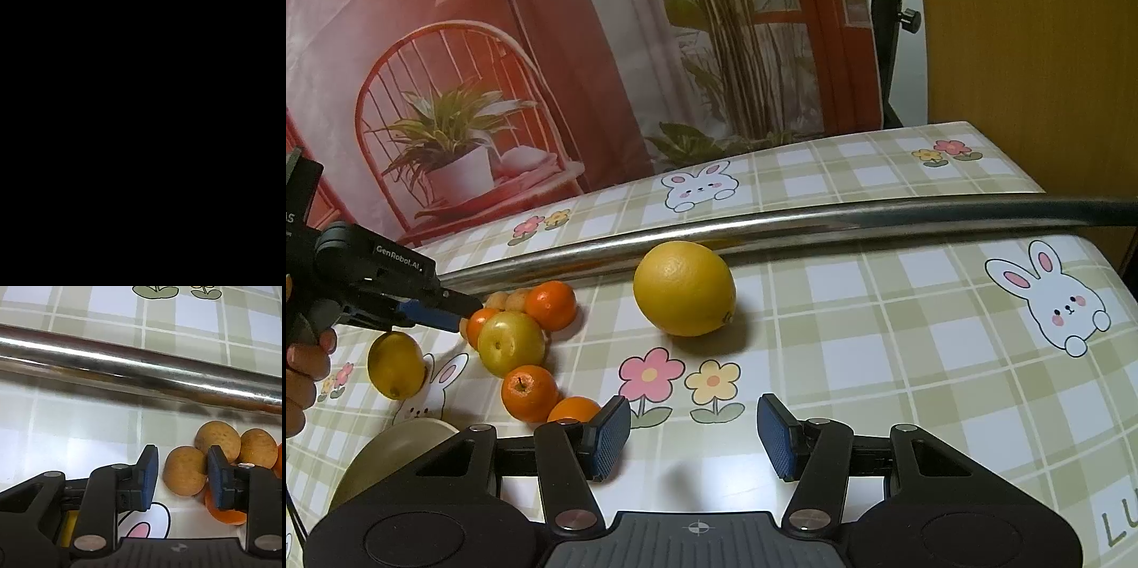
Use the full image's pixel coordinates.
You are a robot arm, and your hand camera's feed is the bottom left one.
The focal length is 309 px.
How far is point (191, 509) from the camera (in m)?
0.17
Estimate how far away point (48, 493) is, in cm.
8.1
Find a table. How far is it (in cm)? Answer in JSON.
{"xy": [22, 415], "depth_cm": 16.1}
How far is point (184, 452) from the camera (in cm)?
16.4
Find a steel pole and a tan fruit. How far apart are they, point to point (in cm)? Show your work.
Steel pole: at (121, 359), depth ≈ 16.7 cm
Tan fruit: at (185, 470), depth ≈ 15.7 cm
Difference in the image plane ≈ 6.8 cm
Depth difference = 16.7 - 15.7 = 1.0 cm
Straight-line distance = √(difference in the image plane² + depth difference²) = √(6.8² + 1.0²) = 6.9 cm
